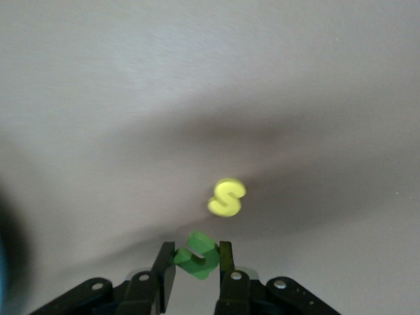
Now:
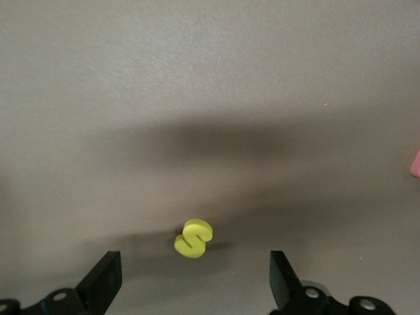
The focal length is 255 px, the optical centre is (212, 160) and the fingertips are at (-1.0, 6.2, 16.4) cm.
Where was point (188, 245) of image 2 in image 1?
[223, 204]
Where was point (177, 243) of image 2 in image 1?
[211, 205]
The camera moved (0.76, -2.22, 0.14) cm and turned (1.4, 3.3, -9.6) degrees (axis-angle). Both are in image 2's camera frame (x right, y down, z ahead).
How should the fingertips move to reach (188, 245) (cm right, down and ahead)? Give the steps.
Same point in image 1: (223, 204)
Lens distortion: small
Corrected for the turn = (223, 204) rotated by (-1.4, -3.3, 9.6) degrees = (200, 210)
Parallax in y = 210 − 245 = -35 px
Pixels from centre = 210 − 160 = 50 px
Depth = (focal length × move down − pixels from centre × move ahead) ÷ parallax = (255 × (-2.22) − 50 × 0.14) ÷ (-35) = (-566.1 − 7) ÷ (-35) = -573.1 ÷ (-35) = 16.4 cm
Right of the camera = (x − centre x) × depth ÷ focal length = (188 − 212) × 16.4 ÷ 255 = -1.5 cm
Down from the camera = (y − centre y) × depth ÷ focal length = (245 − 160) × 16.4 ÷ 255 = 5.5 cm
From the fingertips = (right, down, depth) − fingertips = (-1.5, 5.5, 16.4) − (-1.0, 6.2, 16.4) = (-0.5, -0.7, 0.0) cm
Between the fingers? yes
